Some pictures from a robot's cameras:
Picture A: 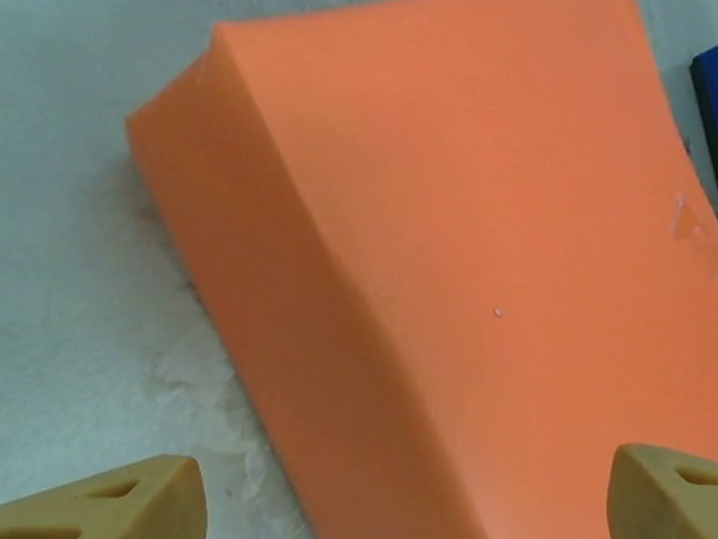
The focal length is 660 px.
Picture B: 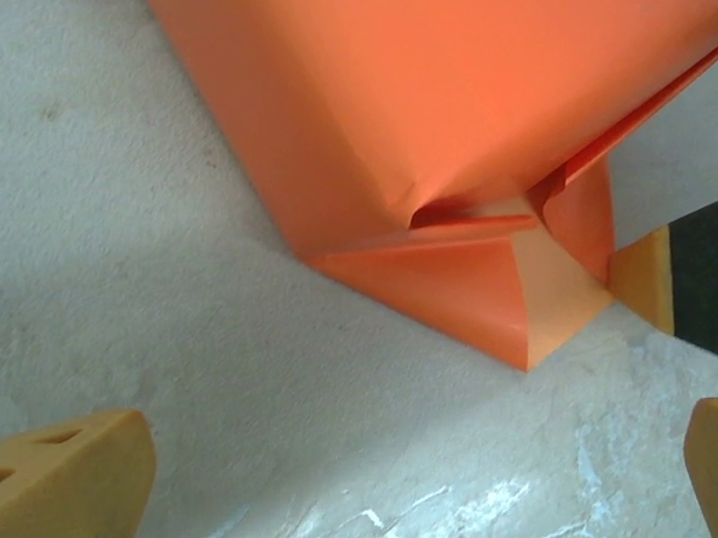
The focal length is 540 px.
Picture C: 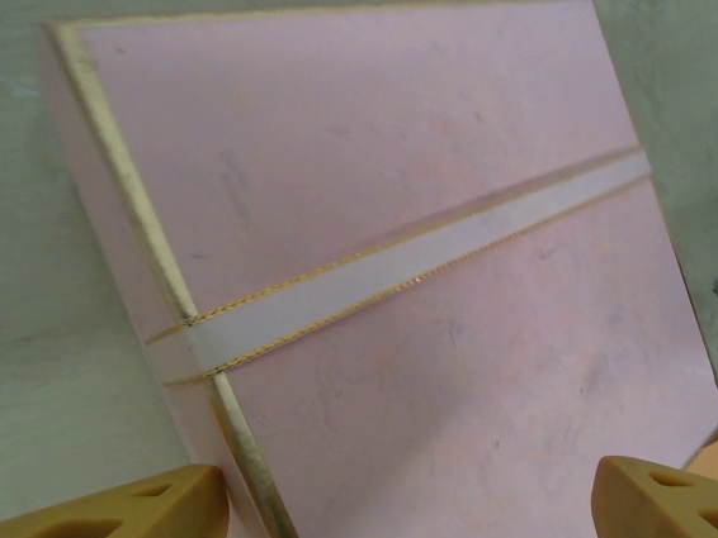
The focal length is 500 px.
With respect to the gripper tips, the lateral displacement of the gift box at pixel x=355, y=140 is 10 millimeters to the left.
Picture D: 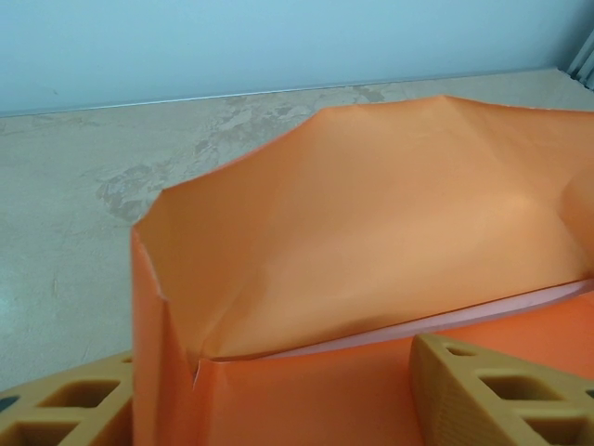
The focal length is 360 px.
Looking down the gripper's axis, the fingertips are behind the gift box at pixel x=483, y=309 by 14 millimeters.
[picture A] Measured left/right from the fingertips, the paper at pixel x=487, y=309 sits 19 millimeters to the right.
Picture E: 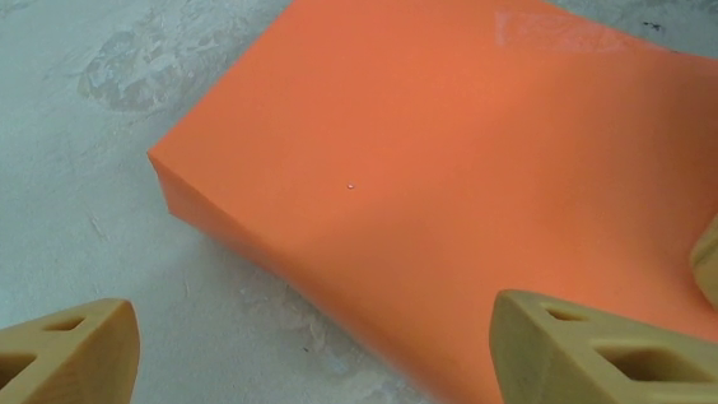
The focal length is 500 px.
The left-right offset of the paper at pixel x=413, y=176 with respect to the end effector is 36 millimeters to the right.
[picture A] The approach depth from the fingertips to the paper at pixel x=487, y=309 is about 57 millimeters.
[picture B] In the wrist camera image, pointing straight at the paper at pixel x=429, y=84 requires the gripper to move up.
